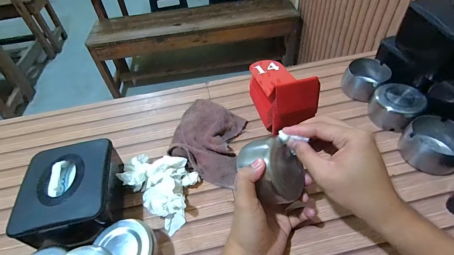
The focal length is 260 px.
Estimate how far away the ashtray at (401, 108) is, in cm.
46.0
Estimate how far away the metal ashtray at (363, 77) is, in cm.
52.9
